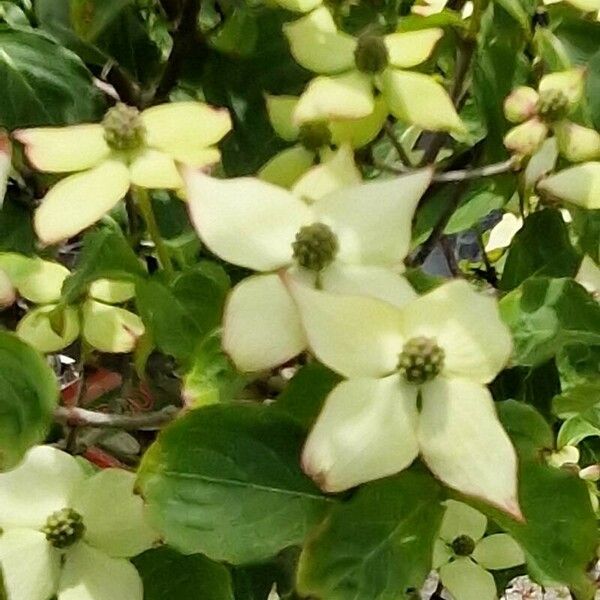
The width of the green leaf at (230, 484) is 4.2 centimeters.
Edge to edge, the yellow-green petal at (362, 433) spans 2.1 centimeters.
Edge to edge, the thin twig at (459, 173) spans 0.3 centimeters.
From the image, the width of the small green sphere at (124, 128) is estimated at 1.0 centimeters.
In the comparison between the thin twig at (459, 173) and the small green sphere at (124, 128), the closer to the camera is the small green sphere.
